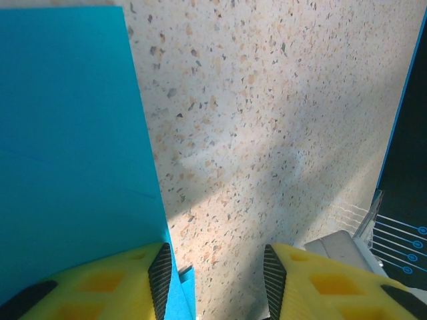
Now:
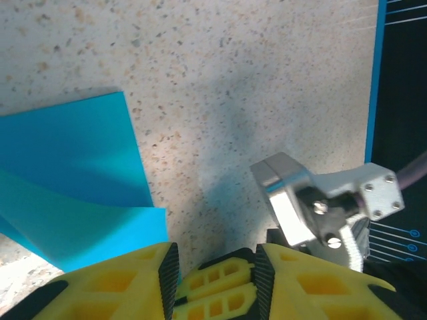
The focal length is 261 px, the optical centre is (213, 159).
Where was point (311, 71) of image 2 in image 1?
[368, 35]
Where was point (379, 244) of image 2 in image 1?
[384, 238]
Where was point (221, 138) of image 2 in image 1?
[267, 112]
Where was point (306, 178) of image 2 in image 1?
moved
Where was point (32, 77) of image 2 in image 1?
out of view
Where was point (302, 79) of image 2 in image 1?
[359, 44]
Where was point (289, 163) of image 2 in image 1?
moved
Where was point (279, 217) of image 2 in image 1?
moved
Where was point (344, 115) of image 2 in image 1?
[383, 97]
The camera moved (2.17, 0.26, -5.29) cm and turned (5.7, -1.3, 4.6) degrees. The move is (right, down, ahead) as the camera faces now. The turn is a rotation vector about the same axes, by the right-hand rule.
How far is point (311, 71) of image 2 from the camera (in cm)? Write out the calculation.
In image 1: (368, 35)
Lens distortion: small
With the camera's turn undone = (368, 35) rotated by (-5.7, 1.3, -4.6) degrees = (360, 52)
Parallax in x = 360 - 311 = 49 px
Pixels from centre = 360 - 213 = 147 px
Depth = (focal length · move right - pixels from centre · move ahead) / parallax = (261 · 2.17 - 147 · (-5.29)) / 49 = (566.37 - (-777.63)) / 49 = 1344 / 49 = 27.4 cm
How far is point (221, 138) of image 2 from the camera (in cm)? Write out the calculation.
In image 1: (267, 112)
Lens distortion: small
With the camera's turn undone = (267, 112) rotated by (-5.7, 1.3, -4.6) degrees = (270, 134)
Parallax in x = 270 - 221 = 49 px
Pixels from centre = 270 - 213 = 57 px
Depth = (focal length · move right - pixels from centre · move ahead) / parallax = (261 · 2.17 - 57 · (-5.29)) / 49 = (566.37 - (-301.53)) / 49 = 867.9 / 49 = 17.7 cm
